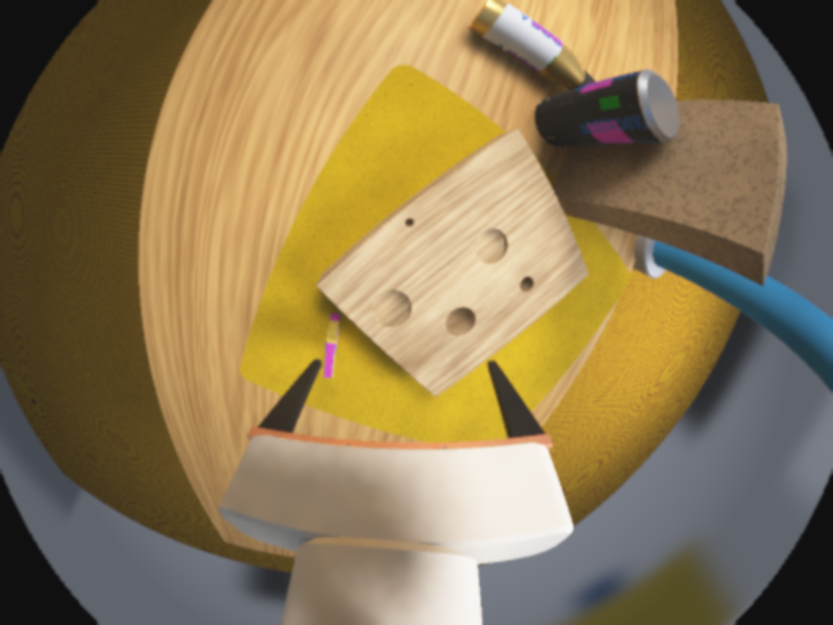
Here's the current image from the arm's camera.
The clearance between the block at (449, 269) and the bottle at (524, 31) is 7.9 centimeters.
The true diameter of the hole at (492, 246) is 3.1 centimeters.
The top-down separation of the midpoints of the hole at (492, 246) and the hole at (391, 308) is 9.8 centimeters.
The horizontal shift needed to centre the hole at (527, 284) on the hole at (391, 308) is 12.5 centimeters.
